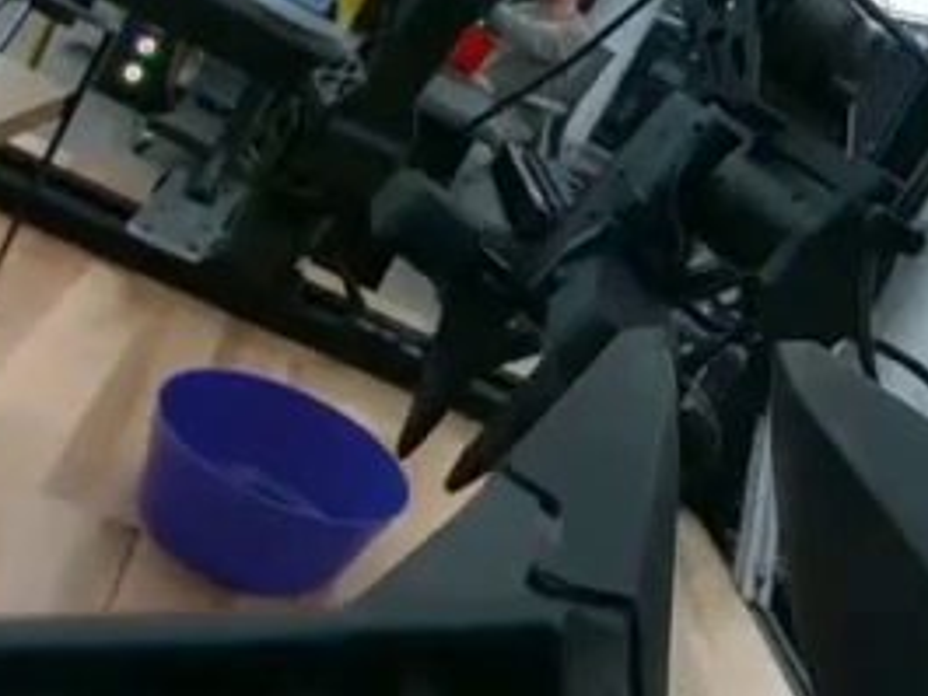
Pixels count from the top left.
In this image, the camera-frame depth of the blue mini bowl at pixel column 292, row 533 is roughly 498 millimetres.
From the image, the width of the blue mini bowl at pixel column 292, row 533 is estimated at 109 millimetres.
